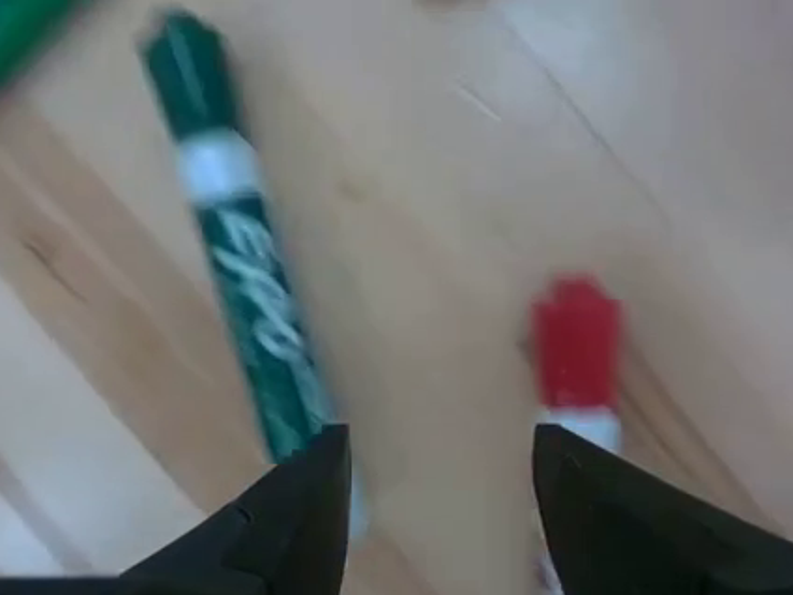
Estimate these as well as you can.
Input: Q: fingertip offset to the light green marker at (4, 29) in gripper frame? [cm] No need to be exact.
Output: left: 10 cm / up: 7 cm / forward: 6 cm
